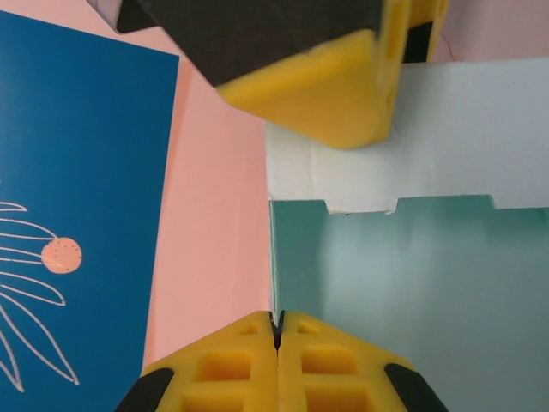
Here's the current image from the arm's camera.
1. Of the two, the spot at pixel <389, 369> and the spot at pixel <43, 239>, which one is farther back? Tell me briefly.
The spot at pixel <43, 239> is farther.
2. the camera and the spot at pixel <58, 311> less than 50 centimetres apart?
Yes.
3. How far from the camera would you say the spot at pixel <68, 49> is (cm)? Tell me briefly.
I'd estimate 34.2 centimetres.
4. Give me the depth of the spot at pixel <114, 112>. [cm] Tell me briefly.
Roughly 35.6 centimetres from the viewpoint.
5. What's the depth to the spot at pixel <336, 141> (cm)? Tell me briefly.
It's 8.5 centimetres away.
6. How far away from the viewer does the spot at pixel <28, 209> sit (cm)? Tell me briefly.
I'd say 33.0 centimetres.
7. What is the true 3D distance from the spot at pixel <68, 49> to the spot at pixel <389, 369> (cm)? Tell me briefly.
Around 41.1 centimetres, point to point.
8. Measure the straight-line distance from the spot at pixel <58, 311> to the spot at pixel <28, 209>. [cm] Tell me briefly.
Looks like 10.6 centimetres.
